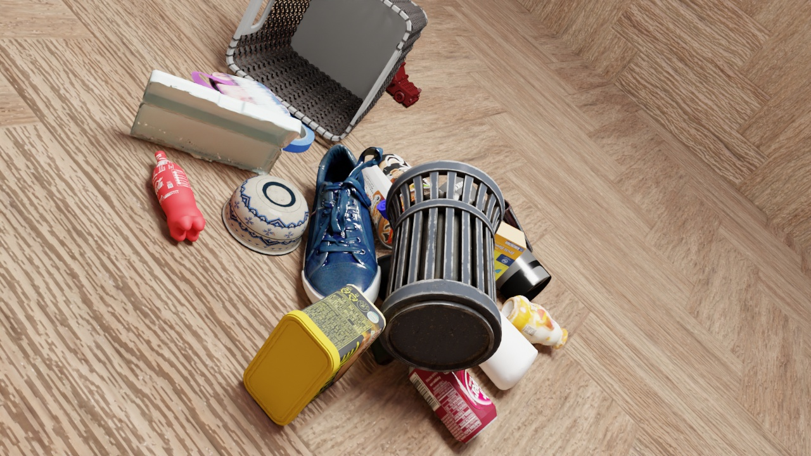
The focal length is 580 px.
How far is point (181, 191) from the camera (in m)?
0.709
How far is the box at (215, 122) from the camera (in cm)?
79.0
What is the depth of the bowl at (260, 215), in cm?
78.9
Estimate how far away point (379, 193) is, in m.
0.871
